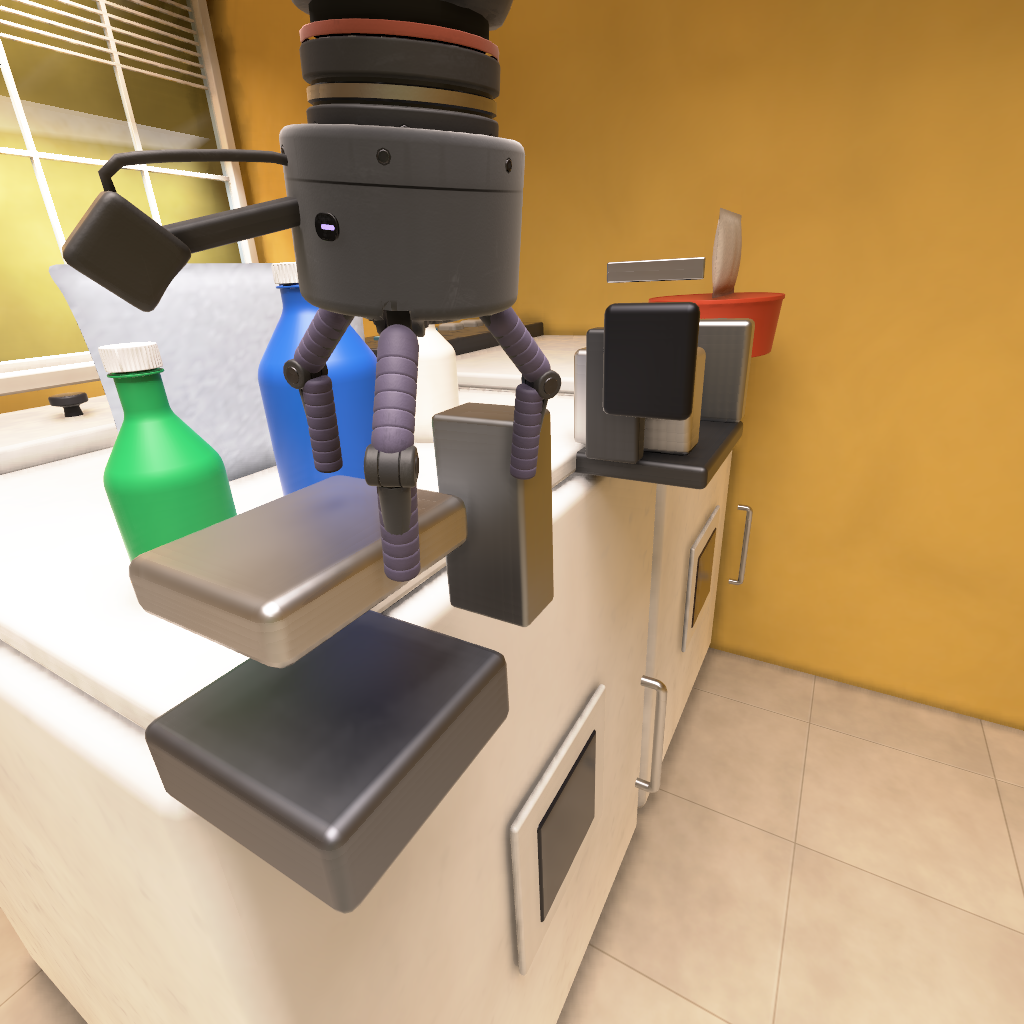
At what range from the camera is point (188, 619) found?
0.753 feet

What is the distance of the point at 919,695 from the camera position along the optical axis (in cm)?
177.4

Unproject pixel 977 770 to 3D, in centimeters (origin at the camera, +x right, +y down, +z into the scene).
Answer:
(128.3, 71.3, 154.0)

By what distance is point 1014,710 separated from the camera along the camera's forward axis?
5.425 feet

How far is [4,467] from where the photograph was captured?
29.75 inches

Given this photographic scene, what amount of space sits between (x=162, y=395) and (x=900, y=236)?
169.6 centimetres

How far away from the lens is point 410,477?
18.0 cm

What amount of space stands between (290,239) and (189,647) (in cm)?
250.7

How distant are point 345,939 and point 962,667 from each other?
194.0cm

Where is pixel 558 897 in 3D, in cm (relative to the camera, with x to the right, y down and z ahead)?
(7.2, 60.0, 87.0)

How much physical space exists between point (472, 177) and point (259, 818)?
0.264 m

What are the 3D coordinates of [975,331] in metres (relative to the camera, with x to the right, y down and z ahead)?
(1.157, -0.450, 1.394)

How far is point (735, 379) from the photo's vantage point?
0.818 metres

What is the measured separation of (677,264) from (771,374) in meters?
1.275

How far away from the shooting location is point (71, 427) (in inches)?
33.35

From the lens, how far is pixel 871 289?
57.78 inches

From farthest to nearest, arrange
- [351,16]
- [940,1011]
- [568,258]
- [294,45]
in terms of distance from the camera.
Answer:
[294,45] > [568,258] > [940,1011] > [351,16]

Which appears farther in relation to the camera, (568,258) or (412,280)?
(568,258)

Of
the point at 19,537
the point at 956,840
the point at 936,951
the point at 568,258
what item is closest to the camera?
the point at 19,537

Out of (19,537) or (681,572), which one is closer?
(19,537)

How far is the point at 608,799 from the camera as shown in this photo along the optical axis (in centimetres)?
111.5

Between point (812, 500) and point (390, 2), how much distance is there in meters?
1.846

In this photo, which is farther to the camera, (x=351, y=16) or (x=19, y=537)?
(x=19, y=537)
